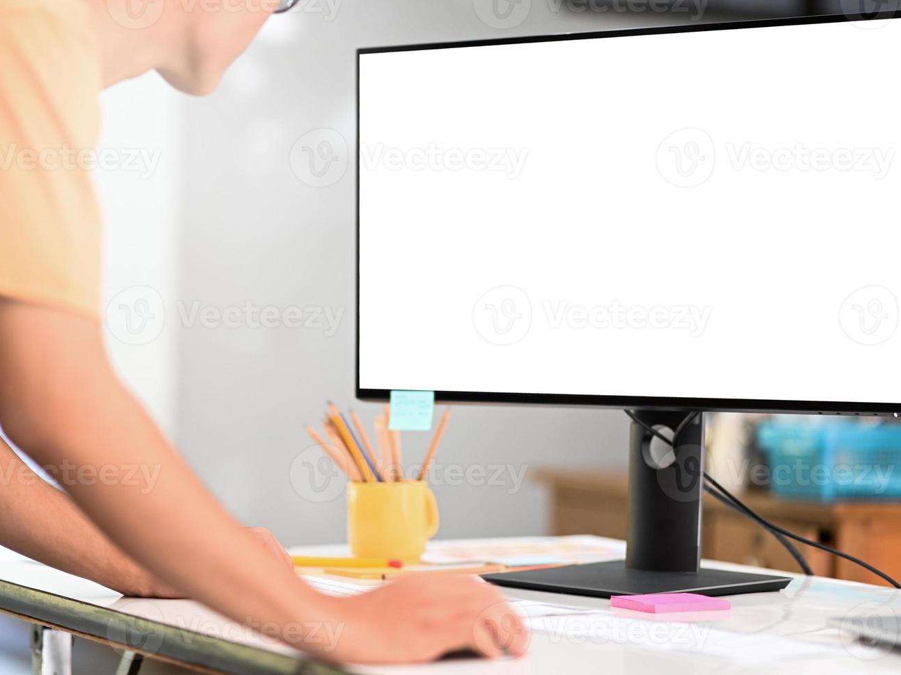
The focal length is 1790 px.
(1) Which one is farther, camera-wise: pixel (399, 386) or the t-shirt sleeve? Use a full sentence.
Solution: Of pixel (399, 386) and the t-shirt sleeve, the one with the larger depth is pixel (399, 386).
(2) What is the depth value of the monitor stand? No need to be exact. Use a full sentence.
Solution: The monitor stand has a depth from the camera of 6 feet.
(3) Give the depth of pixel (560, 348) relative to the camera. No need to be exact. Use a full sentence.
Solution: Along the camera's viewing axis, pixel (560, 348) is 6 feet out.
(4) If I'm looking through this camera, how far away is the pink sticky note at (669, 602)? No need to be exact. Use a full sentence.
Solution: The distance between the lens and the pink sticky note at (669, 602) is 5 feet.
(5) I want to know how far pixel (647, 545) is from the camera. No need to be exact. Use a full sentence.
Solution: The distance between the lens and pixel (647, 545) is 6 feet.
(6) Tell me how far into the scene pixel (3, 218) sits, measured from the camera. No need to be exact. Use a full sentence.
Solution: The depth of pixel (3, 218) is 4 feet.
